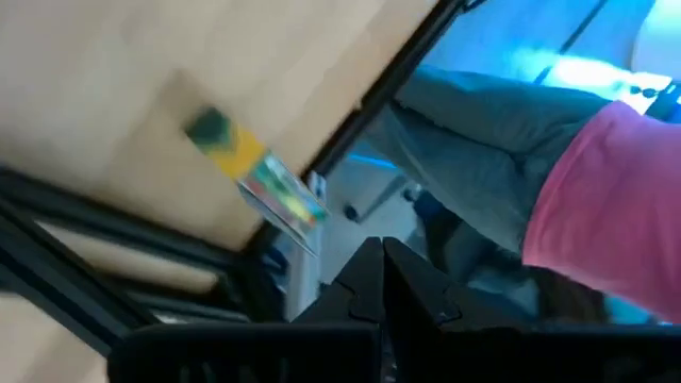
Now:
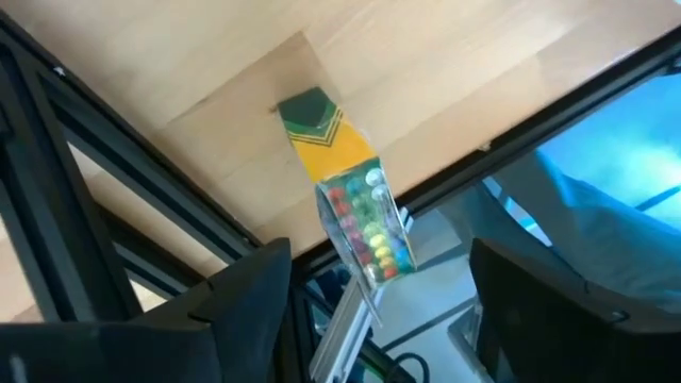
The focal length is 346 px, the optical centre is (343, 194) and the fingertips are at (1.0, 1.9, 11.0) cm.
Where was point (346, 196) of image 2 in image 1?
[260, 182]
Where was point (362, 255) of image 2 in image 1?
[287, 217]
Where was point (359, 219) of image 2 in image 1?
[275, 194]
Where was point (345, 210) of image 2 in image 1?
[263, 192]
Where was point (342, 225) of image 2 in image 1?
[265, 203]
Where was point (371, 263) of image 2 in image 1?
[295, 220]
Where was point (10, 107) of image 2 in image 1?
out of view
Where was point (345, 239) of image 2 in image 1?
[271, 211]
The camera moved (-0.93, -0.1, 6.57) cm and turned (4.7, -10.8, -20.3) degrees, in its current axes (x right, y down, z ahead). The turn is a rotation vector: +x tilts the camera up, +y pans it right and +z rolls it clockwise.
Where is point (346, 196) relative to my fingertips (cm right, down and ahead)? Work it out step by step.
In image 1: (260, 182)
Lens distortion: small, but the shift is too small to rely on once the turn is undone
Estimated depth ≈ 13.2 cm
Right of the camera = (x − centre x) × depth / focal length = (346 − 343) × 13.2 / 346 = 0.1 cm
Down from the camera = (y − centre y) × depth / focal length = (196 − 194) × 13.2 / 346 = 0.1 cm
Offset = (right, down, depth) − fingertips = (0.1, 0.1, 13.2) − (1.0, 1.9, 11.0) = (-0.9, -1.8, 2.2) cm
Between the fingers? no
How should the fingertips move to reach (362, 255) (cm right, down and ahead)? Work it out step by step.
In image 1: (287, 217)
Lens distortion: small
With the camera's turn undone = (287, 217) rotated by (-4.7, 10.8, 20.3) degrees = (342, 235)
Shift in x = 342 − 362 = -20 px
Pixels from centre = 342 − 343 = -1 px
Depth = (focal length × move right − pixels from centre × move ahead) / shift = (346 × (-0.93) − (-1) × 6.57) / (-20) = (-321.78 − (-6.57)) / (-20) = -315.21 / (-20) = 15.8 cm
Right of the camera = (x − centre x) × depth / focal length = (362 − 343) × 15.8 / 346 = 0.9 cm
Down from the camera = (y − centre y) × depth / focal length = (255 − 194) × 15.8 / 346 = 2.8 cm
Offset = (right, down, depth) − fingertips = (0.9, 2.8, 15.8) − (1.0, 1.9, 11.0) = (-0.1, 0.9, 4.8) cm
Between the fingers? no
